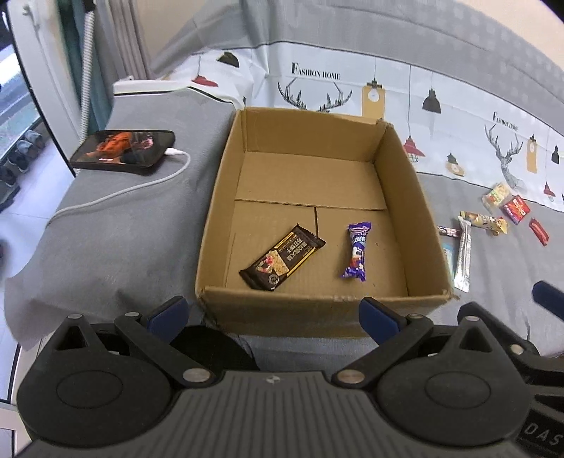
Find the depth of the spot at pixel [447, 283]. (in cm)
25 centimeters
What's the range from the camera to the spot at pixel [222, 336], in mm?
341 millimeters
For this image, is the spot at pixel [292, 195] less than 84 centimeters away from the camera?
yes
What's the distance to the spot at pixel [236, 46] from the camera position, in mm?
550 millimeters
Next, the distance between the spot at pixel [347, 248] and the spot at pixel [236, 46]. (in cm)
58 centimeters
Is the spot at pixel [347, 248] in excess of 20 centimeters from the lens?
yes
